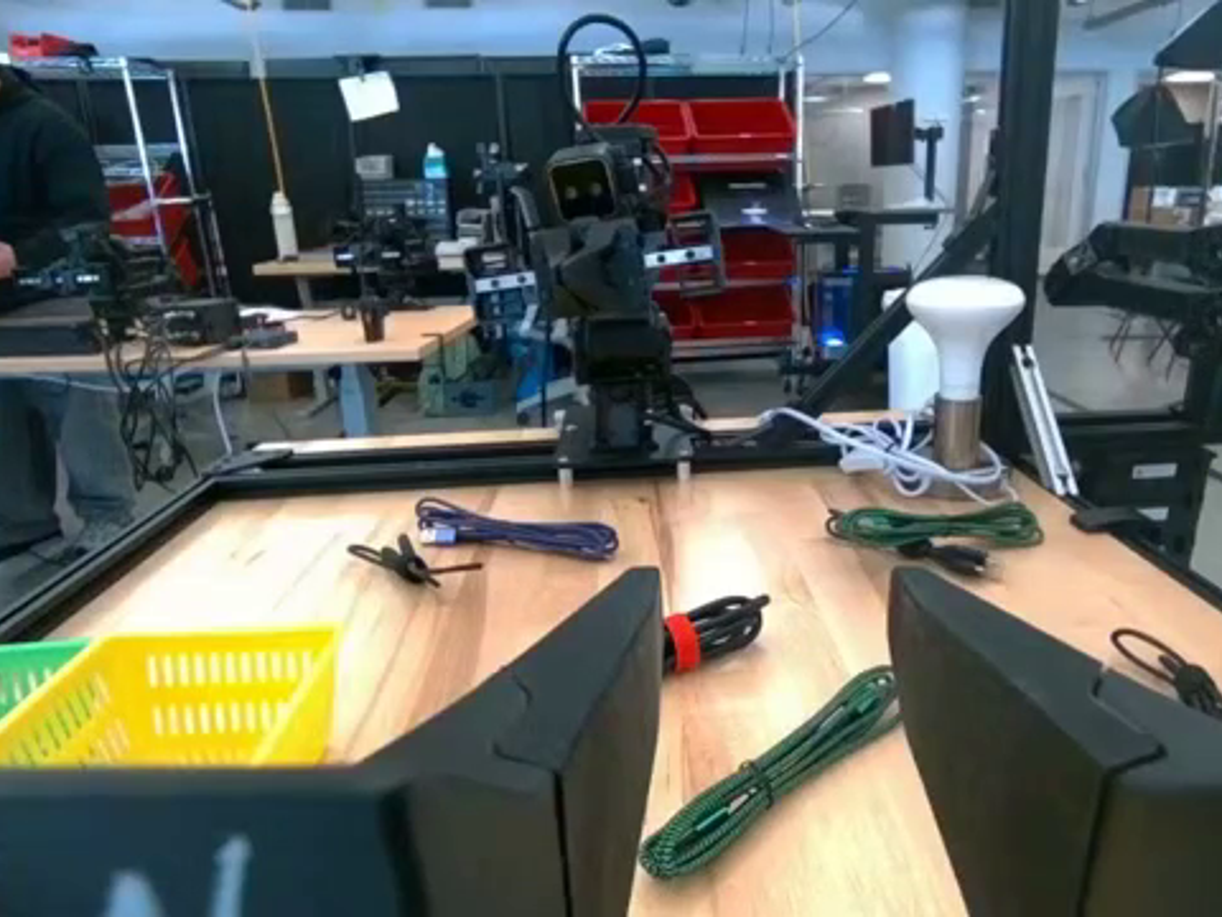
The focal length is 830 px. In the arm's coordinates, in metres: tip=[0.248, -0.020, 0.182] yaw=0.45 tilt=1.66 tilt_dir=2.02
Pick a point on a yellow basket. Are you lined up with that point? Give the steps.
Yellow basket: at (166, 699)
Where the gripper would land, going straight down: below the image
Gap right in the image ≈ -0.271 m
Gap up in the image ≈ 0.248 m
Image right, in the arm's axes = (cos(yaw), sin(yaw)) = (cos(0.45), sin(0.45)) = (0.900, 0.435)
Image up, in the arm's axes = (-sin(yaw), cos(yaw)) = (-0.435, 0.900)
Move = gap right * image right + gap up * image up = -0.271 * (0.900, 0.435) + 0.248 * (-0.435, 0.900) = (-0.352, 0.105) m
Goal = tip + move = (0.248, -0.020) + (-0.352, 0.105) = (-0.104, 0.085) m
Distance to move = sqrt((-0.352)^2 + 0.105^2) = 0.367 m
Lined up (within 0.02 m)? 0.367 >= 0.02, so no
